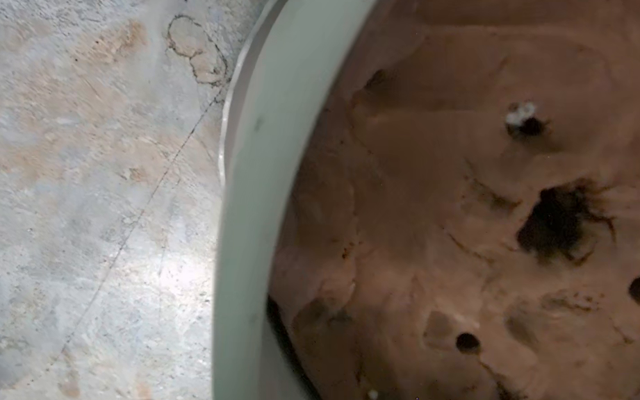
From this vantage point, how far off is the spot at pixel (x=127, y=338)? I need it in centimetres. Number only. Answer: 25.1
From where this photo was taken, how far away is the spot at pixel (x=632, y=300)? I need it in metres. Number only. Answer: 0.140
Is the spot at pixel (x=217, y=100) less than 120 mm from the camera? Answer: no
